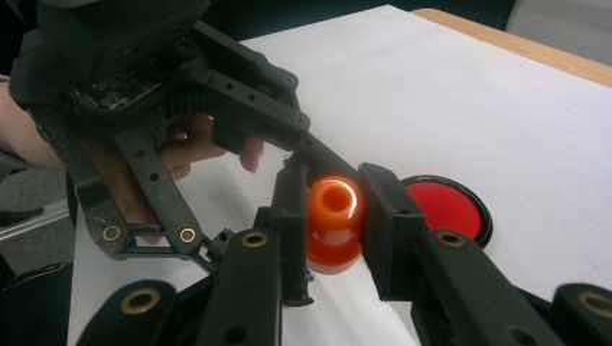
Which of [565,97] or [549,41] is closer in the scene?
[565,97]

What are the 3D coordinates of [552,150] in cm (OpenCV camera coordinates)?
(20.4, -1.8, 25.8)

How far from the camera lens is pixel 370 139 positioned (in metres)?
0.285

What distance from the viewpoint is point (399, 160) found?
0.858ft

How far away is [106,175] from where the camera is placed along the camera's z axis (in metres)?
0.108

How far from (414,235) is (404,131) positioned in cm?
23.0

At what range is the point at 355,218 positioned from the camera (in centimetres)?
9.2

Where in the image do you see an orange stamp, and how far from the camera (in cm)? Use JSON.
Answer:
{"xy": [335, 206], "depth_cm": 9.5}

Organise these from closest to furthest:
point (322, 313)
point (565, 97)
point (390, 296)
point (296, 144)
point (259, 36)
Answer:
point (390, 296)
point (296, 144)
point (322, 313)
point (565, 97)
point (259, 36)

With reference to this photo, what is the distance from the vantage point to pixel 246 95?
0.435ft

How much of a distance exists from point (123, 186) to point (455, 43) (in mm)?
439

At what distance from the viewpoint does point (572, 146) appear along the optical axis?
0.852 ft

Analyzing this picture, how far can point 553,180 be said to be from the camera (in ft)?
0.767

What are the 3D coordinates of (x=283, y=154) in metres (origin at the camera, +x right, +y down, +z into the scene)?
(-0.019, -0.015, 0.277)

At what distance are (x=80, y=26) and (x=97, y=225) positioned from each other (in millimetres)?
60

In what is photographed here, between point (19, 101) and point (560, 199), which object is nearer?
point (19, 101)

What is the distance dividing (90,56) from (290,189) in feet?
0.223

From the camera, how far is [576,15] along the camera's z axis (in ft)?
4.104
